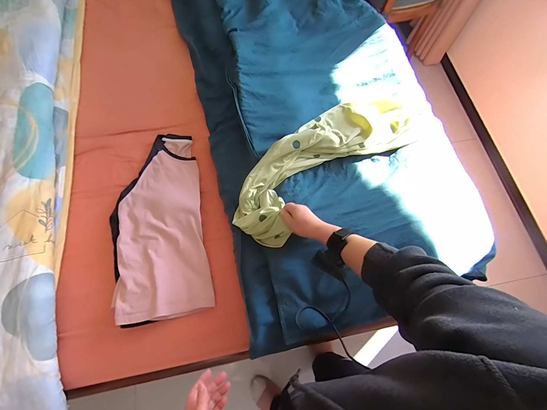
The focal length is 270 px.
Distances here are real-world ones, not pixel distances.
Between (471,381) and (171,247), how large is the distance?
2.247 feet

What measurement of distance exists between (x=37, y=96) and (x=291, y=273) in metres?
0.938

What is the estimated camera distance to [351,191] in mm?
770

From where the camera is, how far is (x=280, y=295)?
0.670m

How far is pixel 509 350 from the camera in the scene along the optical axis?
210mm

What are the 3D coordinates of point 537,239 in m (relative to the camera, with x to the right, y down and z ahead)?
(1.396, 0.184, 1.424)

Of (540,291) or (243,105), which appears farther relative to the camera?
(540,291)

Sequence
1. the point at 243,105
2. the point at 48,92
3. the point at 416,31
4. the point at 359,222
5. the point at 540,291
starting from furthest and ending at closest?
1. the point at 416,31
2. the point at 540,291
3. the point at 48,92
4. the point at 243,105
5. the point at 359,222

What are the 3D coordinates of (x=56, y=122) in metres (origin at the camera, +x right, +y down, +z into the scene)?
(-0.695, -0.262, 0.861)

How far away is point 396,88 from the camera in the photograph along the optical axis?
863 millimetres

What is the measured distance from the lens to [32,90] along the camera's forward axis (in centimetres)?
82.1

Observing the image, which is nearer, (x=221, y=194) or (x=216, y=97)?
(x=221, y=194)

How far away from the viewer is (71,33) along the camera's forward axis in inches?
39.75

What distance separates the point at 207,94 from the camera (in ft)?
3.042

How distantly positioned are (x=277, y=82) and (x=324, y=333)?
0.725m

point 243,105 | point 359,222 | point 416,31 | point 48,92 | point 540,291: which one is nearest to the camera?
point 359,222

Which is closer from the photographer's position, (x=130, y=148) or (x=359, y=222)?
(x=359, y=222)

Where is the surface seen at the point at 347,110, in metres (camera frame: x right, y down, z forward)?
(0.222, -0.283, 0.807)

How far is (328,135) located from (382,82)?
301mm

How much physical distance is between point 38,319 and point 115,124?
0.611 metres

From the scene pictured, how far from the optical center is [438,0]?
59.36 inches

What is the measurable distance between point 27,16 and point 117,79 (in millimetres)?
379

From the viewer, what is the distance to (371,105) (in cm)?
80.3
